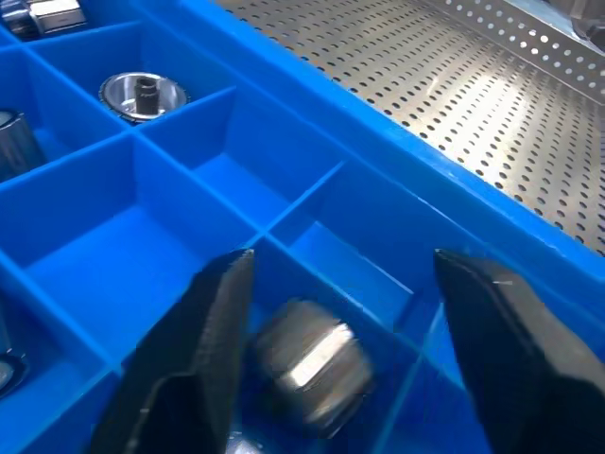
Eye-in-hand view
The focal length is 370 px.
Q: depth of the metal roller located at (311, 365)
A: About 10.2 cm
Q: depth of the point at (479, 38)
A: About 46.7 cm
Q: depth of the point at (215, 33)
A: About 14.8 cm
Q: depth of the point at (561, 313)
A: About 12.6 cm
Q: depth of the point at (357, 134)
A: About 13.7 cm
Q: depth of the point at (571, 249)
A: About 12.2 cm
